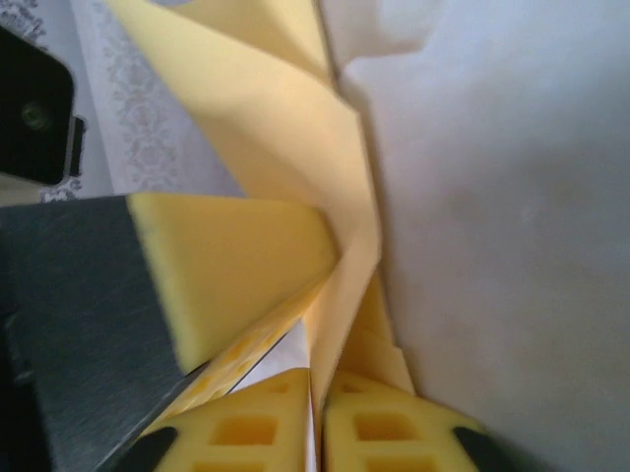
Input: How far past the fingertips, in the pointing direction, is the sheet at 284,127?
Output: 22 millimeters
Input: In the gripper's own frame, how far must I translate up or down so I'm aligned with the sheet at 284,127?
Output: up by 57 millimeters
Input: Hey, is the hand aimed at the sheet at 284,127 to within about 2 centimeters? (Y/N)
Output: N
